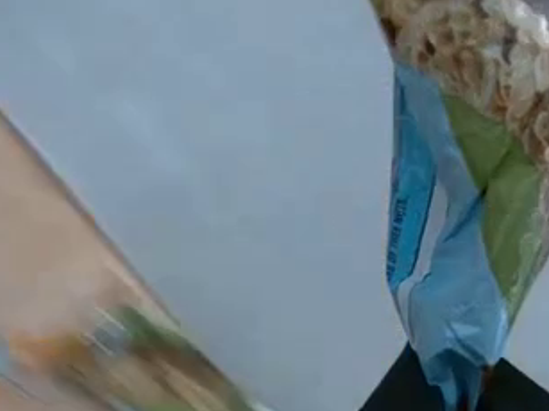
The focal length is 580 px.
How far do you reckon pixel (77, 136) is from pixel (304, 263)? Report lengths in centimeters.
Approx. 11.8 centimeters.
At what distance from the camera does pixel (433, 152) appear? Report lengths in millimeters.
Approx. 82 millimeters.
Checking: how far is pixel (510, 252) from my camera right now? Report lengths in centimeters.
Approx. 7.9 centimeters.
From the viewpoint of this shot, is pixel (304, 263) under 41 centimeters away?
Yes.
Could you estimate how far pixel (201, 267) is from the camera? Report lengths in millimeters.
Approx. 272 millimeters.
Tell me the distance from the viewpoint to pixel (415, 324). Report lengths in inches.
Approx. 3.3 inches.
